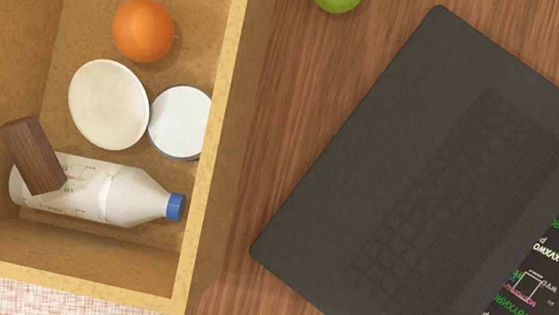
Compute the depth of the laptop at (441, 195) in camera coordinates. 20.4 inches
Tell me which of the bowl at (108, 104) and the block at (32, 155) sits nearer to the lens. the block
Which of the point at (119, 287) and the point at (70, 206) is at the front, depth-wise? the point at (119, 287)
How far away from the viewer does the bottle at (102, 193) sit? 19.0 inches
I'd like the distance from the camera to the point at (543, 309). 18.2 inches
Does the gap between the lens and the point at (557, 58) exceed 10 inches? yes
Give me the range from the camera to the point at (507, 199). 20.3 inches
